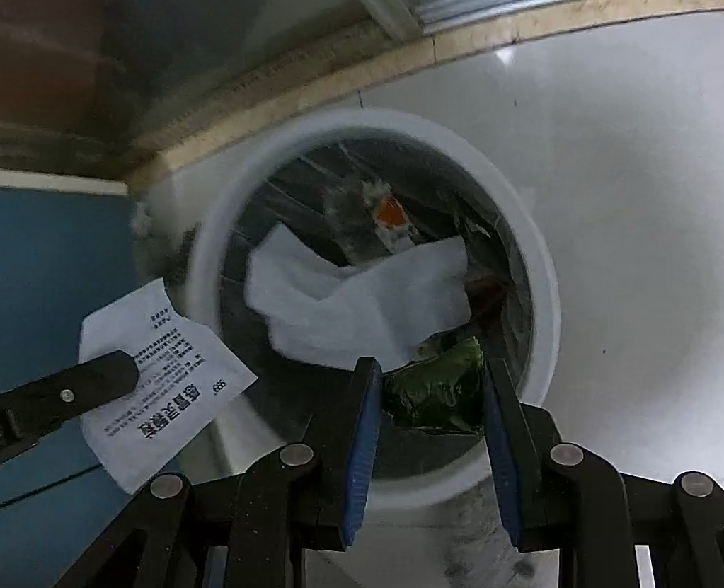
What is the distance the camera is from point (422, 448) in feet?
0.95

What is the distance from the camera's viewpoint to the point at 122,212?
571 mm

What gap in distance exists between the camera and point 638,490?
2.52 inches

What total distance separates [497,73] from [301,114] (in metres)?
0.26

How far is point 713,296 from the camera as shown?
0.36 meters

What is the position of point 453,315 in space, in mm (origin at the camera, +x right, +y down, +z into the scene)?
(63, 16, 300)

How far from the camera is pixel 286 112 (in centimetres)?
54.7

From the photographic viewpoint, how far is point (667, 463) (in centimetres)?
39.1

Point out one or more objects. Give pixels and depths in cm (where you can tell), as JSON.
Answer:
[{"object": "floor", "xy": [681, 238], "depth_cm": 37.2}, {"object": "printed paper sachet", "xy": [164, 381]}]

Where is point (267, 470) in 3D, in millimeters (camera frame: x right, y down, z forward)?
(-18, 33, 76)

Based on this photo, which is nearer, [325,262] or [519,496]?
[519,496]

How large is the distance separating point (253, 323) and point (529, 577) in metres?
0.46

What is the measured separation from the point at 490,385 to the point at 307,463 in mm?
54

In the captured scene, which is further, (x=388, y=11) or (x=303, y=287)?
(x=388, y=11)

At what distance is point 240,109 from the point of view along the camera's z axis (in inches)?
22.80

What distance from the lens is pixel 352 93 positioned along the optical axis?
509 mm

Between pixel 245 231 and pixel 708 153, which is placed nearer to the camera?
pixel 245 231

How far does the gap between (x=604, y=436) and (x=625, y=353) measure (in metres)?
0.10
